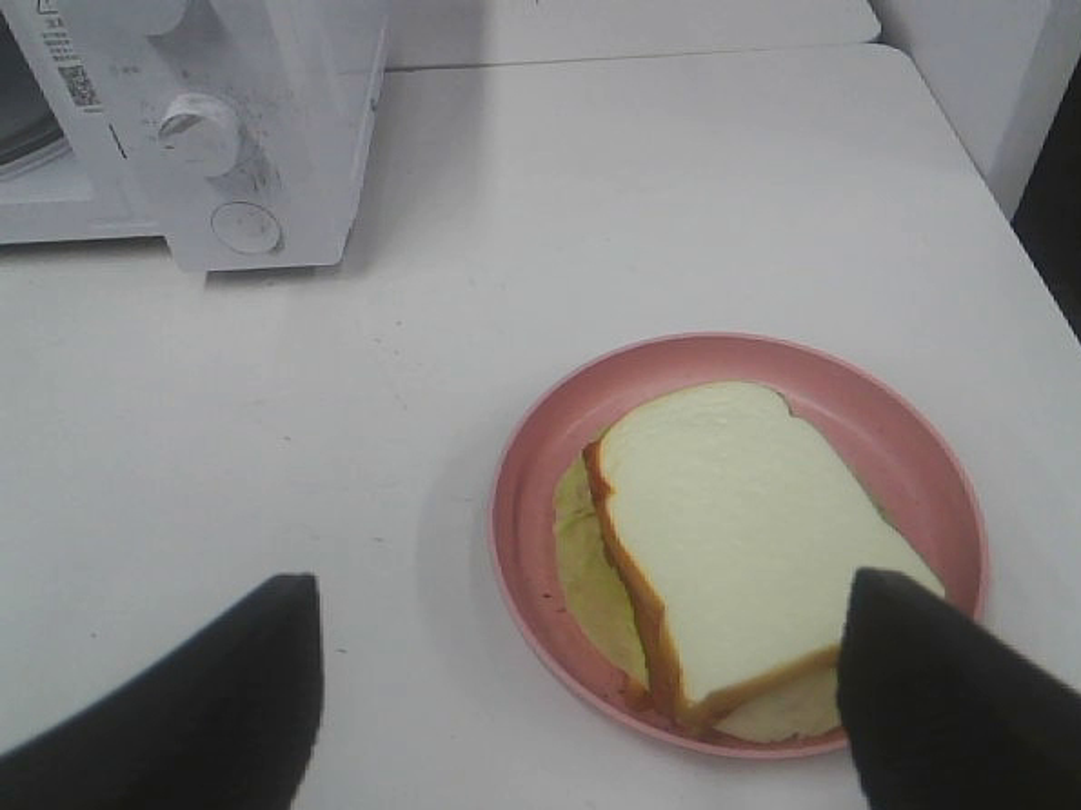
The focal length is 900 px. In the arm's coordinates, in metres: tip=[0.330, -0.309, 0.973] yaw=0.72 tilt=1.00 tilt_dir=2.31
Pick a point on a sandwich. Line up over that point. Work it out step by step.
Sandwich: pixel (727, 527)
Where the gripper would land: below the picture
Offset right in the picture ≈ 0.056 m
Offset up in the picture ≈ 0.125 m
Picture right, in the arm's axes = (cos(yaw), sin(yaw)) = (cos(0.72), sin(0.72)) = (0.752, 0.659)
Picture up, in the arm's axes = (-sin(yaw), cos(yaw)) = (-0.659, 0.752)
Move = offset right * picture right + offset up * picture up = 0.056 * (0.752, 0.659) + 0.125 * (-0.659, 0.752) = (-0.040, 0.131) m
Target = tip + move = (0.330, -0.309) + (-0.040, 0.131) = (0.290, -0.178) m
Length of the move = sqrt((-0.040)^2 + 0.131^2) = 0.137 m
Lined up already (within 0.02 m)? 0.137 >= 0.02, so no
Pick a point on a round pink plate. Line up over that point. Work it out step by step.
Round pink plate: pixel (909, 445)
Where the gripper would land: below the picture
Offset right in the picture ≈ 0.149 m
Offset up in the picture ≈ 0.183 m
Picture right, in the arm's axes = (cos(yaw), sin(yaw)) = (cos(0.72), sin(0.72)) = (0.752, 0.659)
Picture up, in the arm's axes = (-sin(yaw), cos(yaw)) = (-0.659, 0.752)
Move = offset right * picture right + offset up * picture up = 0.149 * (0.752, 0.659) + 0.183 * (-0.659, 0.752) = (-0.009, 0.236) m
Target = tip + move = (0.330, -0.309) + (-0.009, 0.236) = (0.321, -0.073) m
Length of the move = sqrt((-0.009)^2 + 0.236^2) = 0.236 m
Lined up already (within 0.02 m)? 0.236 >= 0.02, so no
